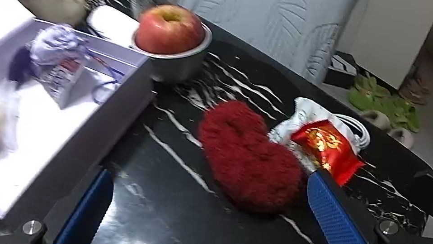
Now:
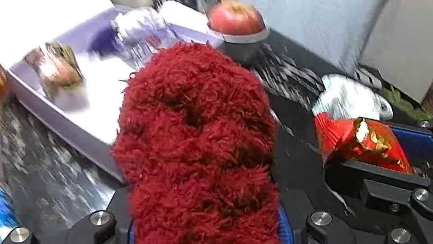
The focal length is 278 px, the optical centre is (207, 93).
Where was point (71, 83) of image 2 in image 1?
out of view
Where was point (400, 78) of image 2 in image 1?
[376, 64]
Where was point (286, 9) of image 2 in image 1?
[242, 3]
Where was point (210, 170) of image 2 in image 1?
moved
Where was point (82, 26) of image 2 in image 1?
out of view
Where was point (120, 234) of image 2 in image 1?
on the gripper
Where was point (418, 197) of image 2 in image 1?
on the gripper
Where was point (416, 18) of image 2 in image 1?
[393, 3]
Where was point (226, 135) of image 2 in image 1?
moved
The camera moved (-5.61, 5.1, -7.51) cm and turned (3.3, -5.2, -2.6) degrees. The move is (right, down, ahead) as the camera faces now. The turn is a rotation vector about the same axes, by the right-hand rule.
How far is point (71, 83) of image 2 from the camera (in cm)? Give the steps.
Same point in image 1: out of view, so can't triangulate
Depth: about 31.3 cm
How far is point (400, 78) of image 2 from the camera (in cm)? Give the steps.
Same point in image 1: (376, 64)
Lens distortion: too large to triangulate
Depth: about 141.2 cm
